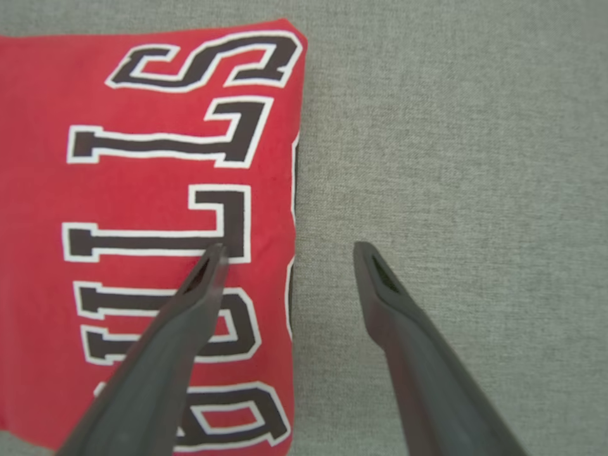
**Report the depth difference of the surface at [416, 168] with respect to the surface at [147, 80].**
By about 3.8 cm.

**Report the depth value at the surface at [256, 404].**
Somewhere near 10.8 cm.

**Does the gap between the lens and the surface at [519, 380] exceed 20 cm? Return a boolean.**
false

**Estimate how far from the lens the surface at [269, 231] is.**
Somewhere near 10.5 cm.

